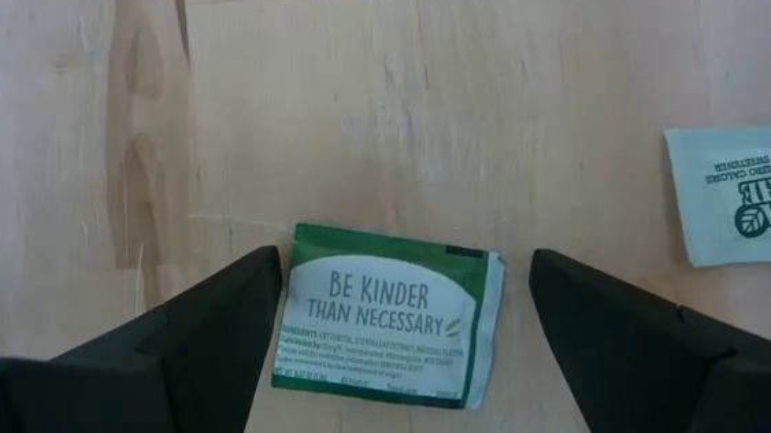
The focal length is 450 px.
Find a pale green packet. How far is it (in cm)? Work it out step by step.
Location: (385, 339)
Edge pixels: (287, 304), (491, 335)
Apparent size = √((491 − 287)² + (335 − 304)²) = 206 px
Physical size ≈ 5.1 cm
Distance from the camera = focal length × physical size ÷ apparent size = 450 × 5.1 ÷ 206 = 11.1 cm
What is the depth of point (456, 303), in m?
0.110
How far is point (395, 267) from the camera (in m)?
0.110
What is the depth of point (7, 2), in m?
0.105
